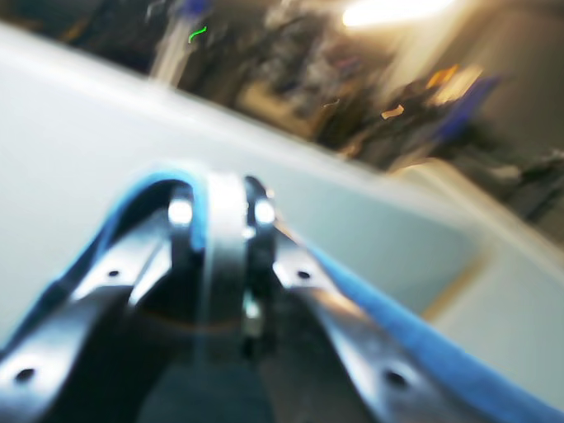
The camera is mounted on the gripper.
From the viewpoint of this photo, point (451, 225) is 65.3 cm away.
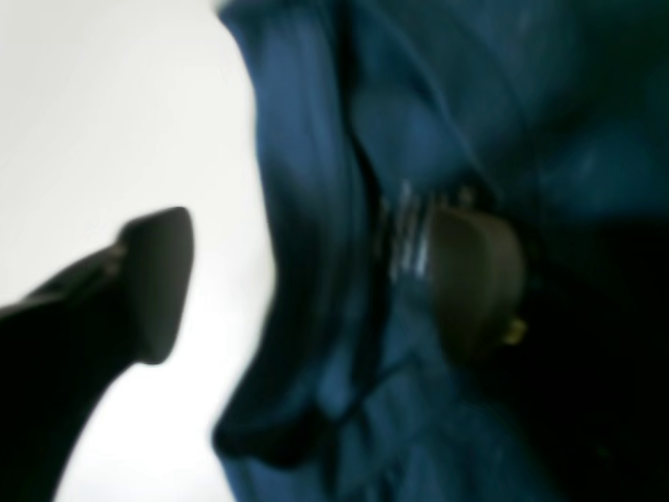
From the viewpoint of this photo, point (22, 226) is 15.5 cm away.
